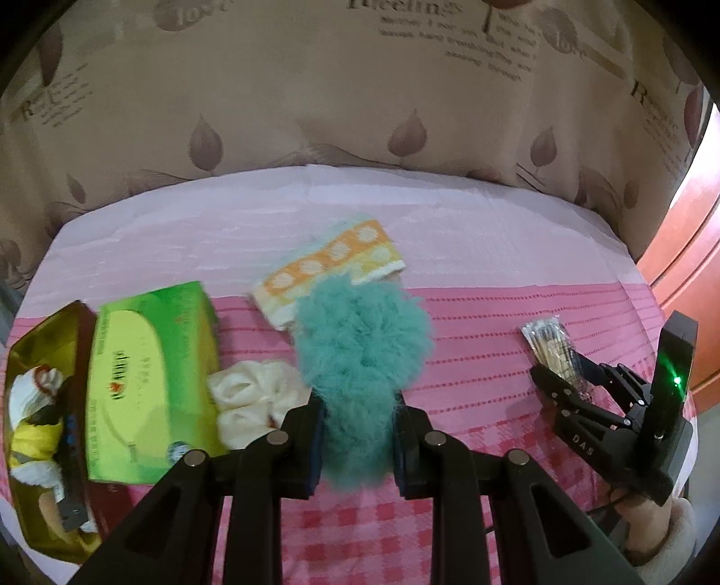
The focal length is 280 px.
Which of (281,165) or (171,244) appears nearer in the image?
(171,244)

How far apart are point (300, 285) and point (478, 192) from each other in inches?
12.21

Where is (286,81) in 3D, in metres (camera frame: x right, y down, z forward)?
(-0.083, -0.277, 0.241)

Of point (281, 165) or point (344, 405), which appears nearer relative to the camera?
point (344, 405)

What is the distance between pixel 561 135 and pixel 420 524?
1.803ft

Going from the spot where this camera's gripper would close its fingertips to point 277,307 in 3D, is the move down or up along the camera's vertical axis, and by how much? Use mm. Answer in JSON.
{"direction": "up", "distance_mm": 37}

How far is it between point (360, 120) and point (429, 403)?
1.078 ft

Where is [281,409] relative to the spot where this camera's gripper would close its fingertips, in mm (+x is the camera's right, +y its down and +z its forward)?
(-46, 28, 32)

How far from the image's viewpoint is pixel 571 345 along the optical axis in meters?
0.206

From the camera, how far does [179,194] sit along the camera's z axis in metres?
0.316

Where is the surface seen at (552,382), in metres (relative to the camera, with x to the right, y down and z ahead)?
(0.164, 0.060, 0.181)

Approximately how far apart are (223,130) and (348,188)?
0.198 metres

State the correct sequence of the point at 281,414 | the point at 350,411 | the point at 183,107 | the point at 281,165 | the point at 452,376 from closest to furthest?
the point at 350,411
the point at 281,414
the point at 452,376
the point at 183,107
the point at 281,165

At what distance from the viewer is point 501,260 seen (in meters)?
0.284

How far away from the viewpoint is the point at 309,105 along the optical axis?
0.273 metres

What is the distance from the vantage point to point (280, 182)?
1.073 ft

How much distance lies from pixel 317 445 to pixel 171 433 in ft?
0.308

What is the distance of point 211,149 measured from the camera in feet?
1.005

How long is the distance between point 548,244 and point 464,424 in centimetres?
29.5

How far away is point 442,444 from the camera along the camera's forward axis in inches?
2.76

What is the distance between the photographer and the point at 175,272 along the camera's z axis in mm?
245

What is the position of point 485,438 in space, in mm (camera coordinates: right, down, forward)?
(101, 100, 180)

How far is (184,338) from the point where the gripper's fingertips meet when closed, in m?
0.105

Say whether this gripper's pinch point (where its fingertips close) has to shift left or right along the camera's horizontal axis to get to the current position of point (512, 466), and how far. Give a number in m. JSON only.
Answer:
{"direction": "right", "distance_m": 0.042}

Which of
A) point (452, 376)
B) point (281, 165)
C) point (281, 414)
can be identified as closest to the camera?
point (281, 414)

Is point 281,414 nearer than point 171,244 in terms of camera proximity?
Yes

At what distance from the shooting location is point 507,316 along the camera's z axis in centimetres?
24.4
